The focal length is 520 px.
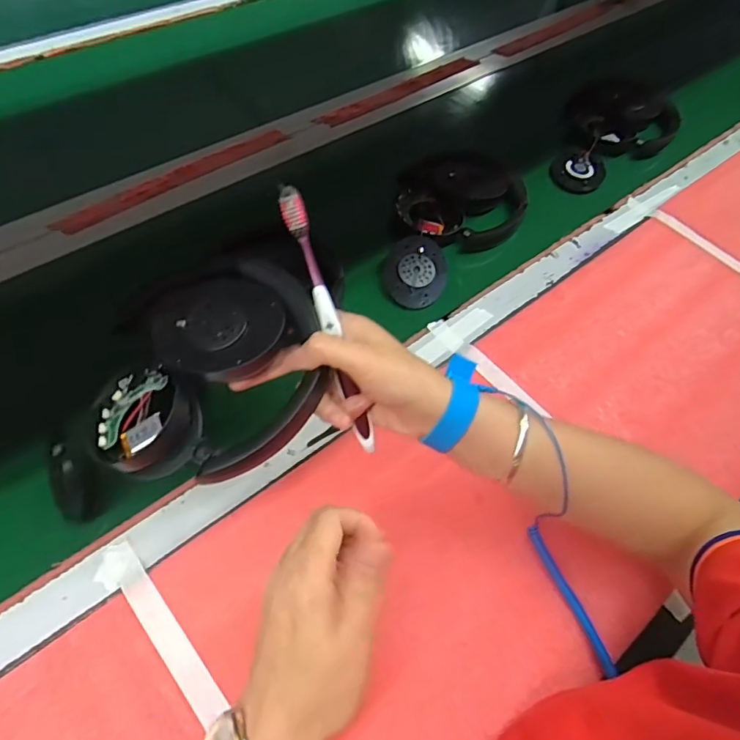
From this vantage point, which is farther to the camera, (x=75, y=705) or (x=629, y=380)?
(x=629, y=380)

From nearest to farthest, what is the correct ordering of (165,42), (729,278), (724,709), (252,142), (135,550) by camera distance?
(724,709), (135,550), (729,278), (252,142), (165,42)

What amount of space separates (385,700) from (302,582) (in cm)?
15.4

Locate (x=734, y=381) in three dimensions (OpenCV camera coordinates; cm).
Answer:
(35.9, 1.1, 51.1)

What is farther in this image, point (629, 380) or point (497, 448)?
point (629, 380)

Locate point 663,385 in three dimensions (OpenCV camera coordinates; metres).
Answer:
(0.287, 0.015, 0.509)

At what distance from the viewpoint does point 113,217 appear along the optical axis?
1.909ft

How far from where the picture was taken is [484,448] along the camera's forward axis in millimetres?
354

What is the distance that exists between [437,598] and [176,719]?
0.639 ft

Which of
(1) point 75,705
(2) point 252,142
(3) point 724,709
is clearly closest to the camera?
(3) point 724,709

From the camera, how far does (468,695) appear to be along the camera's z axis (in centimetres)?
36.7

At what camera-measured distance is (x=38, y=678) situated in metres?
0.351

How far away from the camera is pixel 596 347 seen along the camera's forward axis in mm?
536

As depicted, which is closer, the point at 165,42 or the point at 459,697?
the point at 459,697

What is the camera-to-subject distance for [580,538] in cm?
40.8

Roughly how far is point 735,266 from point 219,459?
0.587 m

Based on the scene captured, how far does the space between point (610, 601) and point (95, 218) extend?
63.5 cm

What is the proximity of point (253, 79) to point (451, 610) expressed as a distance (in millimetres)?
765

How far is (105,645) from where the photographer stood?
0.364 meters

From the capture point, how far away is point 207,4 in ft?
2.870

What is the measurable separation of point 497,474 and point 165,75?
2.375ft

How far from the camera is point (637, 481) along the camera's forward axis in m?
0.361

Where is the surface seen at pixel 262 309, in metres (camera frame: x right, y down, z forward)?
(-0.072, -0.041, 0.350)
